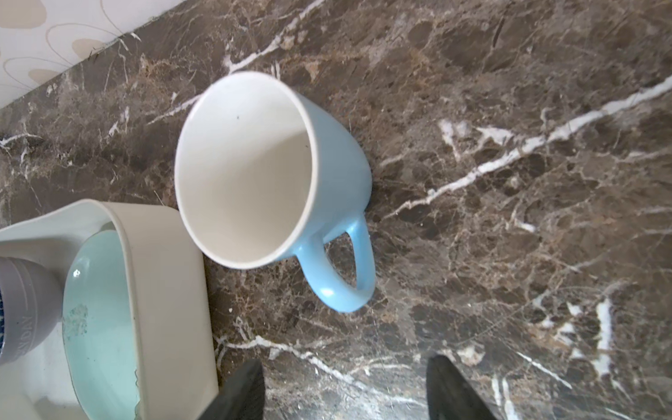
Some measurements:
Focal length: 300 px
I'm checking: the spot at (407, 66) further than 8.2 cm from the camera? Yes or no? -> yes
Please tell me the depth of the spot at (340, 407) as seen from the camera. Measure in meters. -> I'd estimate 0.229 m.
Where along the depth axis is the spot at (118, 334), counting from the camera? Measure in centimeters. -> 32.1 cm, roughly.
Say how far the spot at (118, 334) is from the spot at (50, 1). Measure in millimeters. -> I get 330 mm.
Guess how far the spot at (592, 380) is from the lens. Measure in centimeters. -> I'd estimate 16.3 cm.
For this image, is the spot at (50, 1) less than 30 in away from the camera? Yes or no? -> yes
